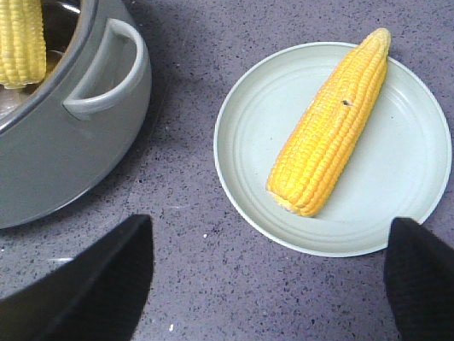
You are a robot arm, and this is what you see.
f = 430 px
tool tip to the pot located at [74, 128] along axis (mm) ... 173
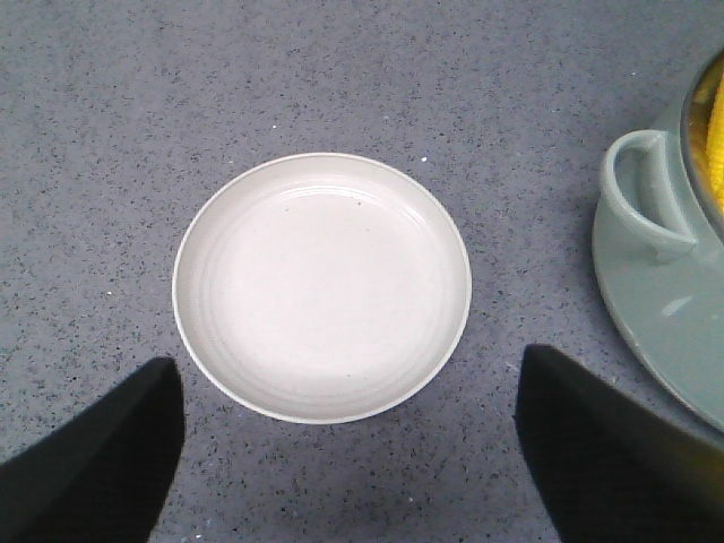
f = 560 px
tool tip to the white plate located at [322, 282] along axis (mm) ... 250
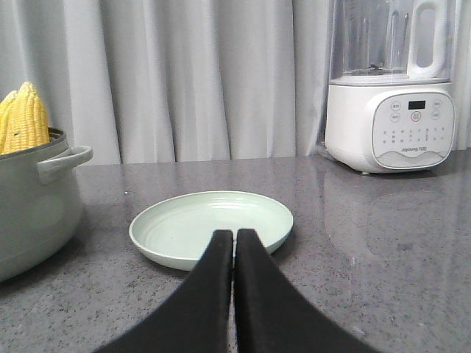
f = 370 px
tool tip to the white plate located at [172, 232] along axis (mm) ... 296
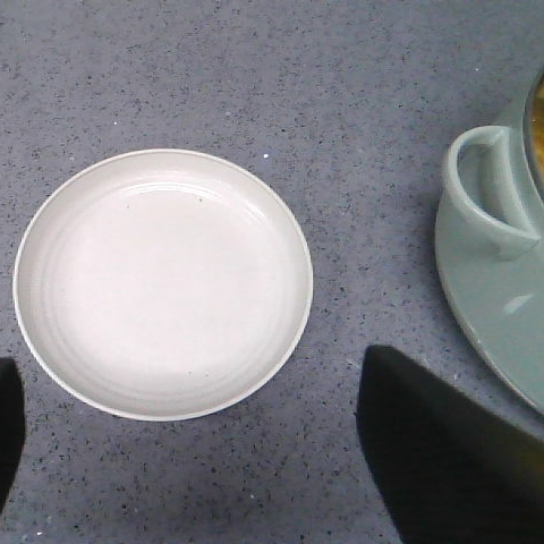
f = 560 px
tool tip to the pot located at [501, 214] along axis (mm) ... 179
